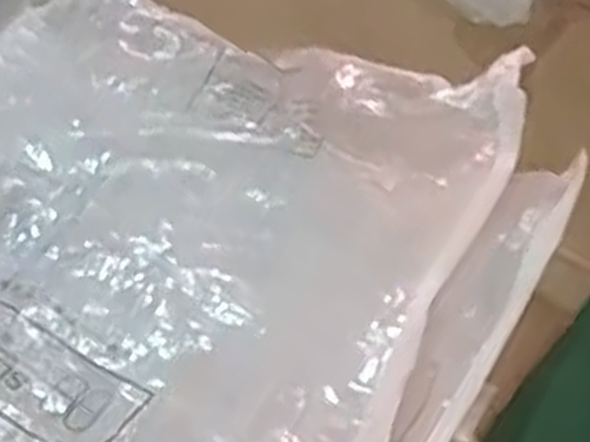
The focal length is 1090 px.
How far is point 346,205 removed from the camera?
548 mm

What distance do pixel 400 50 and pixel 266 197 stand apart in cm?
24.7

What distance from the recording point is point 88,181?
0.556 m

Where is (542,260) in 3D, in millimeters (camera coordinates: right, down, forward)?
(105, 18, 482)

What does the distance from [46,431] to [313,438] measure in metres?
0.114

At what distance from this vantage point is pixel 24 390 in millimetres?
463

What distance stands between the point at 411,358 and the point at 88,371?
14.3 cm

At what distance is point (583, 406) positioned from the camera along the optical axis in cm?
50.2

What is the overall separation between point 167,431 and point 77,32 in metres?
0.275

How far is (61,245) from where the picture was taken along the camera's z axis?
0.526 metres

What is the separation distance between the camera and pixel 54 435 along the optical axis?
0.449 meters

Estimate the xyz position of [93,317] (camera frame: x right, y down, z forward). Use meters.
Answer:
(-0.094, 0.045, 0.501)

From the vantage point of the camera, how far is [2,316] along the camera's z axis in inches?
19.37

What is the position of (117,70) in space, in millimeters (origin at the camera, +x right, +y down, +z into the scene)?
(-99, -83, 607)

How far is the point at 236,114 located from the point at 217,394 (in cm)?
19.1

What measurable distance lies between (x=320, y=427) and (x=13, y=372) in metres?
0.140

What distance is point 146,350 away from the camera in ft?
1.617

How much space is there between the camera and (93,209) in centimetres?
54.5
